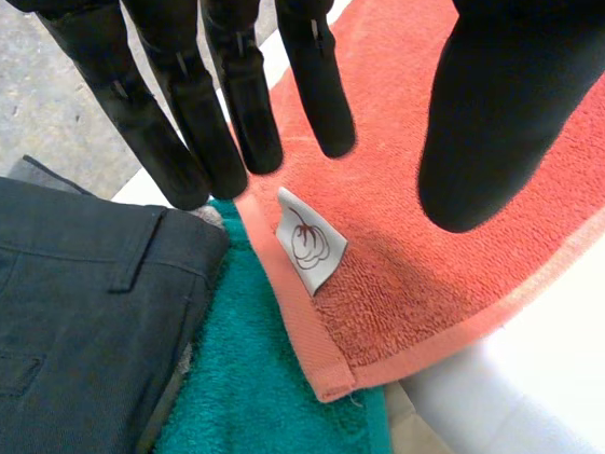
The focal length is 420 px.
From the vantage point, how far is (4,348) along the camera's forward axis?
17.4 centimetres

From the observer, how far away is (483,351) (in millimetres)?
174

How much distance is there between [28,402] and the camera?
151mm

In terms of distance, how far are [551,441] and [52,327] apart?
0.200 meters

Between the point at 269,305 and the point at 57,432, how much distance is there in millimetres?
99

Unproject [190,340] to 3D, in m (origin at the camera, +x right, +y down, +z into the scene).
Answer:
(-0.049, 0.049, 0.184)

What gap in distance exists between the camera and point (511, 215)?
199 mm

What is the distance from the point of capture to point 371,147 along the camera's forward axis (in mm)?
265

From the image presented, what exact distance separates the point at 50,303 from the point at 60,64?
1.358 feet

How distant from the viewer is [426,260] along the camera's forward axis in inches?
7.99

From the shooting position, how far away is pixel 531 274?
7.16 inches

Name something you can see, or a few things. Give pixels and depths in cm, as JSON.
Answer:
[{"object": "small white label", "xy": [310, 242], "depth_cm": 21.4}, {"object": "green towel", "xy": [266, 404], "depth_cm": 16.8}]

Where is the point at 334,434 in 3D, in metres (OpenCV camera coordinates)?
(0.012, 0.077, 0.157)

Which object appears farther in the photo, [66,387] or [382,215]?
[382,215]

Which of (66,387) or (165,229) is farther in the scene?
(165,229)

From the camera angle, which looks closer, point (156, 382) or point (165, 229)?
point (156, 382)

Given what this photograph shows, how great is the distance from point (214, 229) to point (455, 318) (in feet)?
0.424

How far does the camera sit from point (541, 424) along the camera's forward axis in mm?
152
